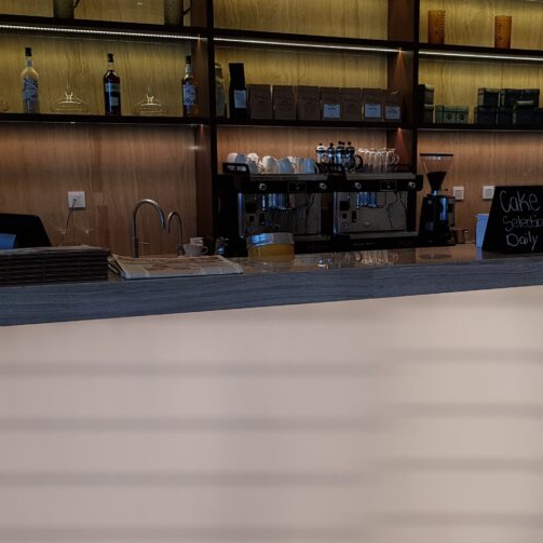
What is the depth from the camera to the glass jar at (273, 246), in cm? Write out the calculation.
Edges: (246, 246), (294, 246)
True size parallel to the image plane: about 14.1 cm
Size in pixels = 294 - 246 = 48 px
Focal length: about 830 px
Depth = focal length * true size / size in pixels = 830 * 14.1 / 48 = 243.8 cm
